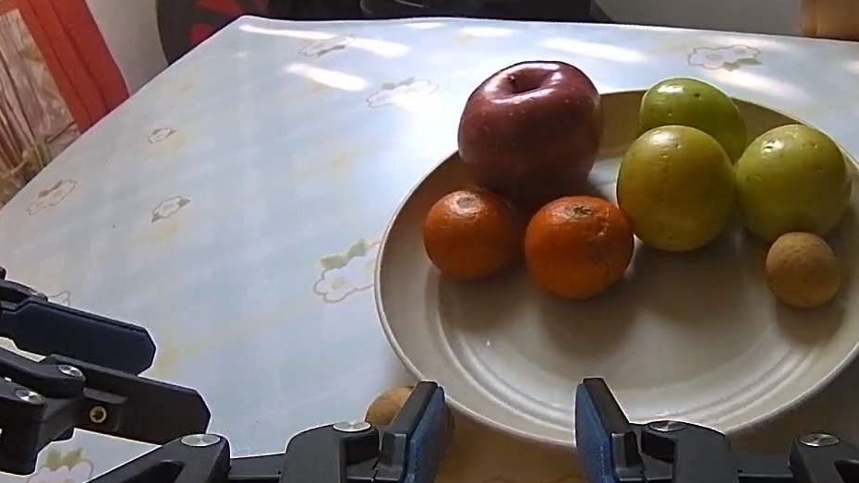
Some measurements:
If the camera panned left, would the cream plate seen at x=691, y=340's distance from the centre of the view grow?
yes
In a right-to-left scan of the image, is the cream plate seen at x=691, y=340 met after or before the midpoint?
before
